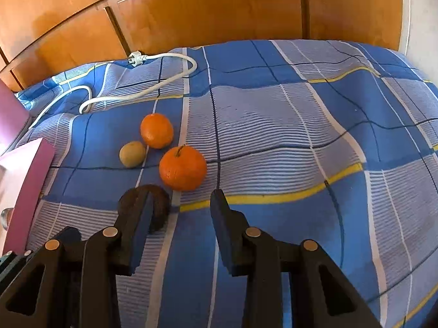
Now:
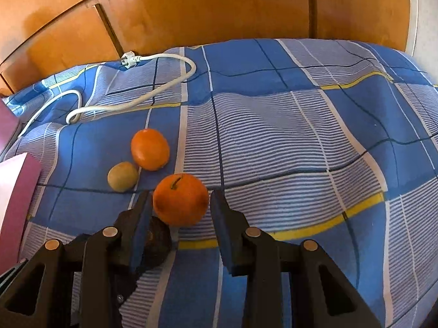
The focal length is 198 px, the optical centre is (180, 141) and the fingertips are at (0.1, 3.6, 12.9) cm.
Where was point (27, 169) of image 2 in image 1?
[42, 152]
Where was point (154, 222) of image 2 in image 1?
[158, 193]
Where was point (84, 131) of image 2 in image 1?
[96, 120]
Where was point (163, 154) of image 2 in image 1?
[168, 134]
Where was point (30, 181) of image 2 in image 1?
[43, 164]
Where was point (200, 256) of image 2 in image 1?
[200, 215]
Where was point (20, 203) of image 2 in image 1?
[33, 184]
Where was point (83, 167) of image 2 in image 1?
[95, 149]
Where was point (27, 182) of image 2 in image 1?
[41, 165]
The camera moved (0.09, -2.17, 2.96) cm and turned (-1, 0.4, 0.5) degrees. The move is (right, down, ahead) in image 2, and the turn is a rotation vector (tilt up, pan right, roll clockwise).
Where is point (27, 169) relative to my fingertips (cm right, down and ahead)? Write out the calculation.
Match in image 1: (42, 152)
Lens distortion: too large to triangulate
Depth by eye ≈ 19.1 cm
Right of the camera ≈ -19.2 cm
Down from the camera ≈ 3.5 cm
From the fingertips = (right, down, depth) - fingertips = (-19.2, 3.5, 19.1) - (0.1, 3.6, 12.9) = (-19.3, -0.1, 6.2) cm
Is that point where the fingertips would close? no
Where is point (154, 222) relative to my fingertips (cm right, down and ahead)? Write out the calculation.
Match in image 1: (158, 193)
Lens distortion: too large to triangulate
Depth by eye ≈ 12.6 cm
Right of the camera ≈ -1.8 cm
Down from the camera ≈ 5.5 cm
From the fingertips = (right, down, depth) - fingertips = (-1.8, 5.5, 12.6) - (0.1, 3.6, 12.9) = (-1.9, 1.9, -0.3) cm
Is that point where the fingertips would close? maybe
